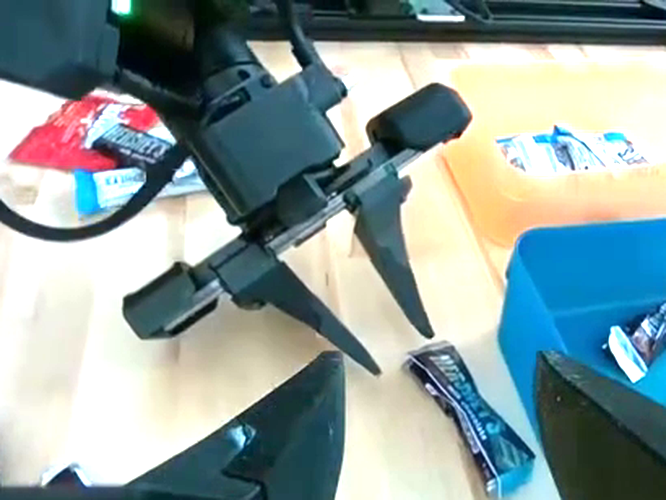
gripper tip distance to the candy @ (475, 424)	14.5 centimeters
